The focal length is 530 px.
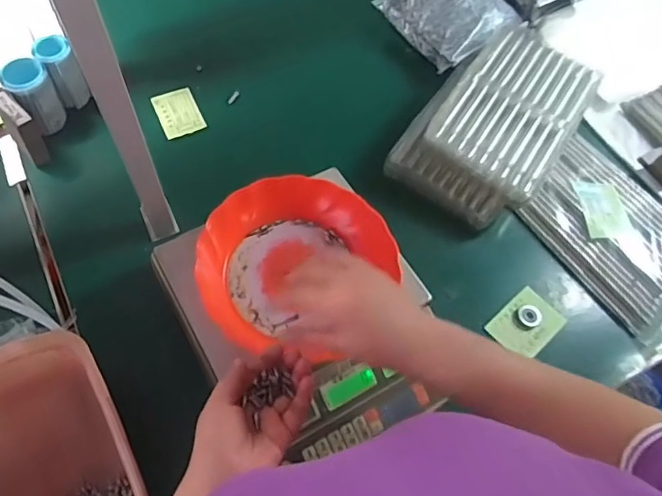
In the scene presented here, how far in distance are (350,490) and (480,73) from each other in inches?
26.17

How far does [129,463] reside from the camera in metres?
0.496

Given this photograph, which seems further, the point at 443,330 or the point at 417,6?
the point at 417,6

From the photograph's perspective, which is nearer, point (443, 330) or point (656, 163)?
point (443, 330)

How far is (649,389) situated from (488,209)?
907 millimetres

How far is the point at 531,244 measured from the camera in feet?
2.642

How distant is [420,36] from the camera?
913mm

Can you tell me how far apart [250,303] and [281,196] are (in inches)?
4.81

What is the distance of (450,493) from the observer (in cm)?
30.6

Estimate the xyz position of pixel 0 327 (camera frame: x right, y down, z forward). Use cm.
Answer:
(-40.5, 9.8, 60.9)

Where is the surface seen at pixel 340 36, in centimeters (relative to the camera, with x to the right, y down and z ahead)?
(1.2, -36.9, 92.4)

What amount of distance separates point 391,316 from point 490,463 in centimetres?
13.0

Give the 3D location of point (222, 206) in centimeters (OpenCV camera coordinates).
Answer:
(-12.2, -4.6, 57.6)

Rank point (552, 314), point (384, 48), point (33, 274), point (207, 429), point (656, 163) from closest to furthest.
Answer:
1. point (207, 429)
2. point (33, 274)
3. point (552, 314)
4. point (656, 163)
5. point (384, 48)

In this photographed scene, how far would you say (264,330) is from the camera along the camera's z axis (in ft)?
1.862

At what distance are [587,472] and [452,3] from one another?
0.782 metres

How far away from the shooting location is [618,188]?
844 mm

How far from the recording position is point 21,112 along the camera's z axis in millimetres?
663

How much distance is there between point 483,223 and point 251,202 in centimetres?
34.9

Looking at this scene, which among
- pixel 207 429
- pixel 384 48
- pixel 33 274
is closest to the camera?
pixel 207 429

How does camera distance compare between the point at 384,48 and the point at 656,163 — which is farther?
the point at 384,48

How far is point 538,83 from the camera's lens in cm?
80.8

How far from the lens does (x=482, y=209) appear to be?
77.8 centimetres
